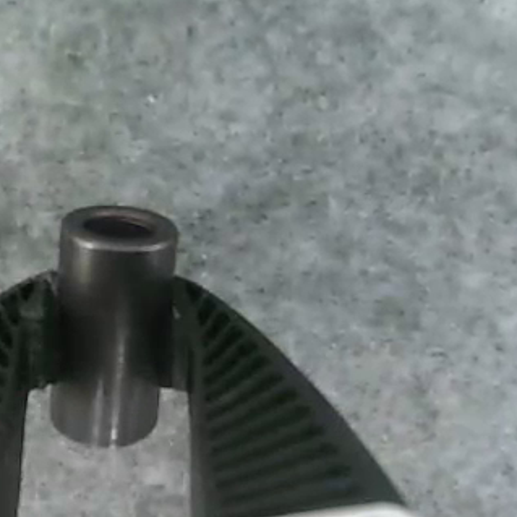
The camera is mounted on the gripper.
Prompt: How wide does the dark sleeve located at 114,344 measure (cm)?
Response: 1.8 centimetres

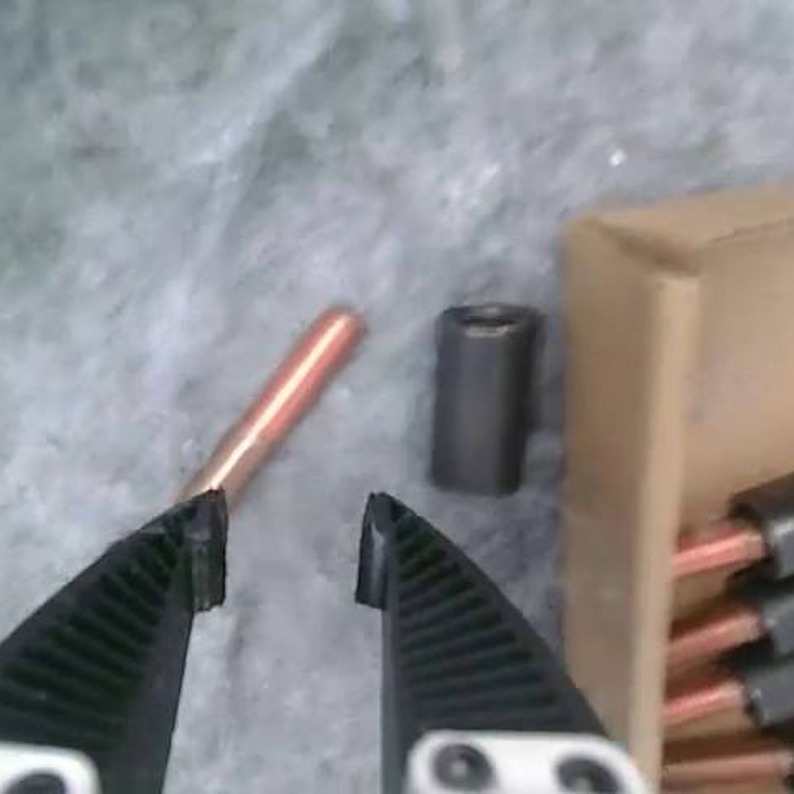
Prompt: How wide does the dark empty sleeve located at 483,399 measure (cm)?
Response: 1.9 centimetres

